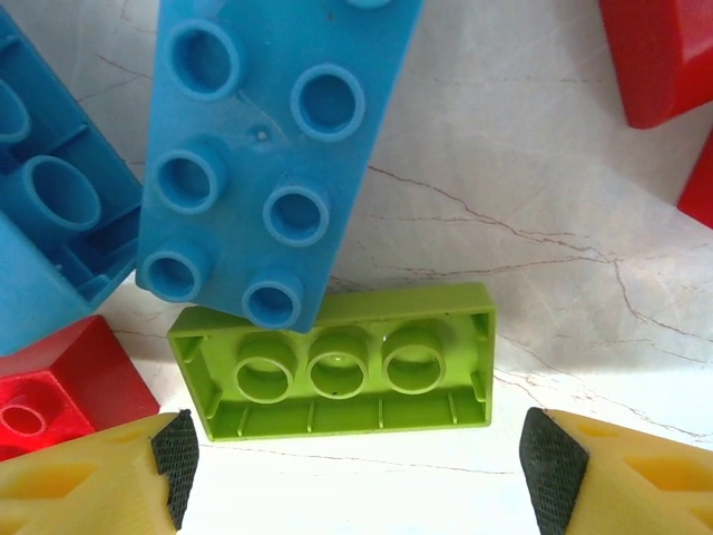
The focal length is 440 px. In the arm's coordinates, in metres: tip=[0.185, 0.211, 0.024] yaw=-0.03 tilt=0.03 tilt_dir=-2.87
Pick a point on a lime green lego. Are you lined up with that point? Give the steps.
Lime green lego: at (390, 359)
Spot straight below the gripper: (358, 411)
Gap right in the picture: about 0.007 m
Gap up in the picture: about 0.015 m
Picture right, in the arm's axes = (cos(yaw), sin(yaw)) = (cos(-0.03), sin(-0.03)) = (1.000, -0.030)
Picture up, in the arm's axes = (-sin(yaw), cos(yaw)) = (0.030, 1.000)
Move = gap right * picture right + gap up * picture up = 0.007 * (1.000, -0.030) + 0.015 * (0.030, 1.000) = (0.007, 0.015) m
Target = tip + move = (0.185, 0.211) + (0.007, 0.015) = (0.192, 0.226) m
Length of the move = sqrt(0.007^2 + 0.015^2) = 0.017 m
Lined up (within 0.02 m)? 0.017 < 0.02, so yes
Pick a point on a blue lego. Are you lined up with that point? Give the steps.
Blue lego: at (273, 89)
Spot straight below the gripper: (358, 411)
Gap right in the picture: about -0.011 m
Gap up in the picture: about 0.068 m
Picture right, in the arm's axes = (cos(yaw), sin(yaw)) = (cos(-0.03), sin(-0.03)) = (1.000, -0.030)
Picture up, in the arm's axes = (-sin(yaw), cos(yaw)) = (0.030, 1.000)
Move = gap right * picture right + gap up * picture up = -0.011 * (1.000, -0.030) + 0.068 * (0.030, 1.000) = (-0.009, 0.068) m
Target = tip + move = (0.185, 0.211) + (-0.009, 0.068) = (0.176, 0.279) m
Length of the move = sqrt((-0.009)^2 + 0.068^2) = 0.069 m
Lined up (within 0.02 m)? 0.069 >= 0.02, so no
